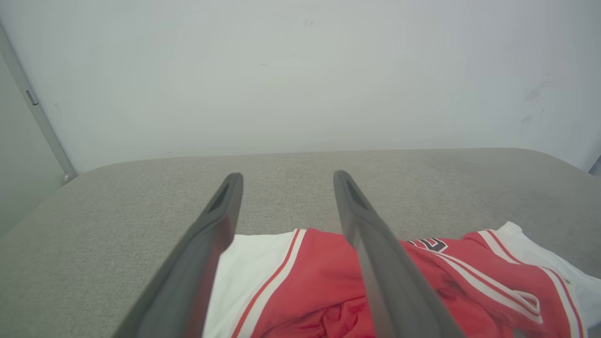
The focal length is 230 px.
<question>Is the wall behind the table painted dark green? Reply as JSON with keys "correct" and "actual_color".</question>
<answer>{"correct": false, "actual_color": "white"}</answer>
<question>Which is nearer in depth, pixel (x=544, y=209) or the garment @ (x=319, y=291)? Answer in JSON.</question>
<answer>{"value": "garment @ (x=319, y=291)"}</answer>
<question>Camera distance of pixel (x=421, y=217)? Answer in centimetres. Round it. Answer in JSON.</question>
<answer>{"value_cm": 32}</answer>
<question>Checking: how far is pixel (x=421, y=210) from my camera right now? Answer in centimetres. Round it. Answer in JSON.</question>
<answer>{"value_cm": 33}</answer>
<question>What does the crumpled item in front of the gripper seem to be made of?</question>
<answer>Fabric</answer>
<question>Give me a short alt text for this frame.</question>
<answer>Two gripper fingers reach over a red and white garment lying on a grey surface.</answer>
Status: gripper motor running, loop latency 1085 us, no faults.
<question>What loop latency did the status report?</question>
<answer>1085 us</answer>
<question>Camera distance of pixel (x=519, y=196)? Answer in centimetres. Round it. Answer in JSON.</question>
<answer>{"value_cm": 36}</answer>
